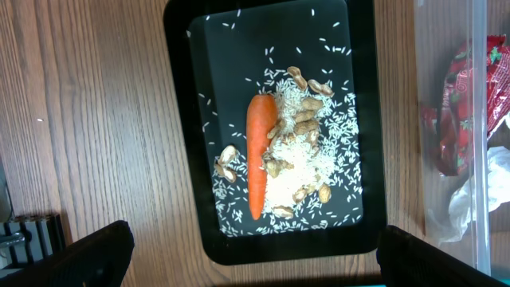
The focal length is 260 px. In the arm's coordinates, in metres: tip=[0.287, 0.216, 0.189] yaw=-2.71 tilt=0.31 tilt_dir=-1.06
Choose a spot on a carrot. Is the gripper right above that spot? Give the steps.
Carrot: pixel (263, 110)
Where the gripper would land: (259, 154)
Offset right in the image ≈ 0.004 m
Offset up in the image ≈ 0.044 m
Image right, in the arm's axes = (cos(yaw), sin(yaw)) = (cos(-2.71), sin(-2.71)) = (-0.908, -0.418)
Image up, in the arm's axes = (-sin(yaw), cos(yaw)) = (0.418, -0.908)
Move = offset right × image right + offset up × image up = 0.004 × (-0.908, -0.418) + 0.044 × (0.418, -0.908) = (0.015, -0.042) m
Goal = tip + move = (0.287, 0.216) + (0.015, -0.042) = (0.302, 0.174) m
Length of the move = √(0.015² + (-0.042)²) = 0.045 m
Lined up (within 0.02 m)? 0.045 ≥ 0.02, so no
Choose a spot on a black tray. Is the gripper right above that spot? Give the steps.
Black tray: pixel (351, 239)
Where the gripper would land: (259, 154)
Offset right in the image ≈ 0.106 m
Offset up in the image ≈ -0.103 m
Image right, in the arm's axes = (cos(yaw), sin(yaw)) = (cos(-2.71), sin(-2.71)) = (-0.908, -0.418)
Image up, in the arm's axes = (-sin(yaw), cos(yaw)) = (0.418, -0.908)
Move = offset right × image right + offset up × image up = 0.106 × (-0.908, -0.418) + (-0.103) × (0.418, -0.908) = (-0.139, 0.049) m
Goal = tip + move = (0.287, 0.216) + (-0.139, 0.049) = (0.148, 0.265) m
Length of the move = √((-0.139)² + 0.049²) = 0.147 m
Lined up (within 0.02 m)? 0.147 ≥ 0.02, so no
